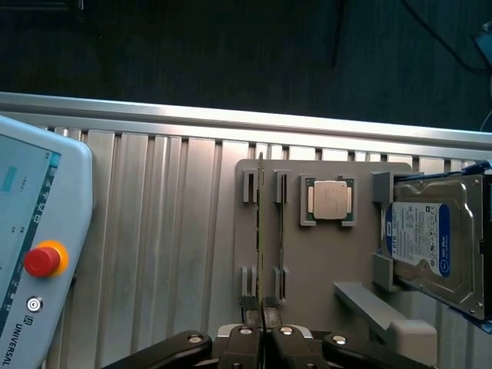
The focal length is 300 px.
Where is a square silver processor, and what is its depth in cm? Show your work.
Pixel: (330, 201)
Edges: (332, 181), (332, 219)
Size in the image = 219 - 181 = 38 px
True size: about 4.3 cm
Depth = focal length * true size / size in the image = 300 * 4.3 / 38 = 33.9 cm
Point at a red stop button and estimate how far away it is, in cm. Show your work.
Pixel: (41, 260)
Edges: (42, 247), (42, 277)
Size in the image = 277 - 247 = 30 px
True size: about 2.8 cm
Depth = focal length * true size / size in the image = 300 * 2.8 / 30 = 28.0 cm
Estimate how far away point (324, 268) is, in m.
0.350
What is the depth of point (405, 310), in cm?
35.4
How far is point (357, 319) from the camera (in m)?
0.350
